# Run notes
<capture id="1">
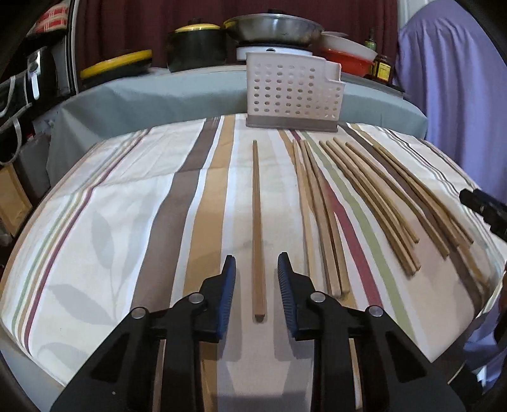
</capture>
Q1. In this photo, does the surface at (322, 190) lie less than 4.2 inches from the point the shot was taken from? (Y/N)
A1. N.

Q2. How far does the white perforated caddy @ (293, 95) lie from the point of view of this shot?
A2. 11.5 inches.

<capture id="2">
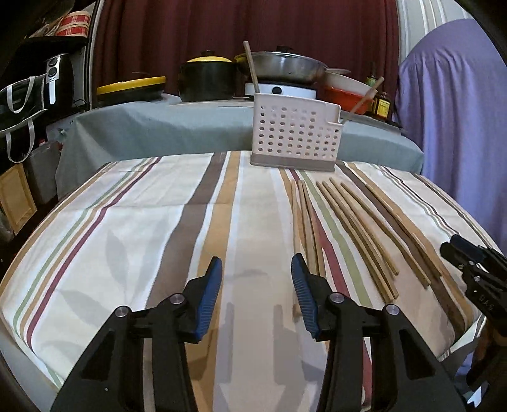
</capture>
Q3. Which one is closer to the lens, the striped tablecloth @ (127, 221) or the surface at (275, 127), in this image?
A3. The striped tablecloth @ (127, 221).

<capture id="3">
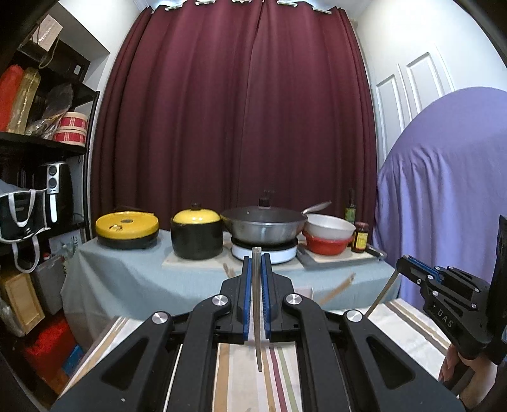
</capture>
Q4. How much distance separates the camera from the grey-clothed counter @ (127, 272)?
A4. 21.1 inches.

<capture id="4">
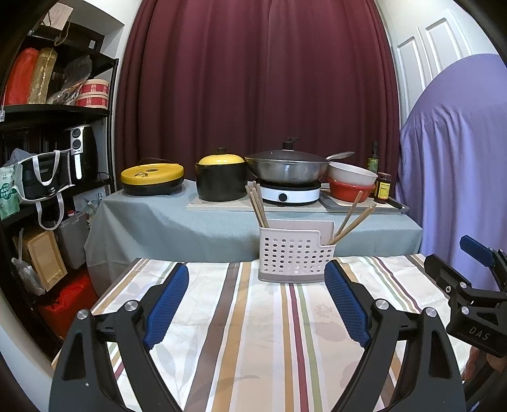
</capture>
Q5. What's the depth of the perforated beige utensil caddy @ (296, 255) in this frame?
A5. 17.3 inches.

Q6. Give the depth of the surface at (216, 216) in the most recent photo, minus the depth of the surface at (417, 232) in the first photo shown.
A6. 19.6 inches.

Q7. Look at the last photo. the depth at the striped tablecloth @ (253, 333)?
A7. 12.3 inches.

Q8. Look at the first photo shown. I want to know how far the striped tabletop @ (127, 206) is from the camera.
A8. 6.7 inches.

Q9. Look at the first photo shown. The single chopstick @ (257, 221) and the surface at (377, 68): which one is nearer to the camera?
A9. The single chopstick @ (257, 221).

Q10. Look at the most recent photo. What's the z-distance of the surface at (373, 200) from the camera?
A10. 29.0 inches.

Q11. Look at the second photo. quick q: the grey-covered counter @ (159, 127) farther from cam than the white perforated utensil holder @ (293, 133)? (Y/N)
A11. Y.

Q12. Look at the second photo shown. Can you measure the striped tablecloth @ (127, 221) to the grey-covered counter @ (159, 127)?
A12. 15.0 inches.

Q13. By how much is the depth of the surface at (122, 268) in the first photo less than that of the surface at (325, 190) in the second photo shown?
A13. 7.2 inches.

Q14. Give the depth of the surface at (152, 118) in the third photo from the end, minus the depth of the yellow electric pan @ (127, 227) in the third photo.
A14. -7.2 inches.

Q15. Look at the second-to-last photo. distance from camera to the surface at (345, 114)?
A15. 38.5 inches.

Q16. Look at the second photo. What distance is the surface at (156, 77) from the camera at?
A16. 20.6 inches.

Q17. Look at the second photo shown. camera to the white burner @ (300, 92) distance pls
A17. 20.0 inches.

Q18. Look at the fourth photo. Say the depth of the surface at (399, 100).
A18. 32.4 inches.

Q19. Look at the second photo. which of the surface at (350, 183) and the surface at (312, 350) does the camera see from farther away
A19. The surface at (350, 183).

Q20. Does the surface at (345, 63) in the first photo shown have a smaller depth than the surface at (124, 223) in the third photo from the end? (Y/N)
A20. N.

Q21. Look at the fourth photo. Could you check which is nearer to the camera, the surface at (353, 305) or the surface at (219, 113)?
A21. The surface at (353, 305).

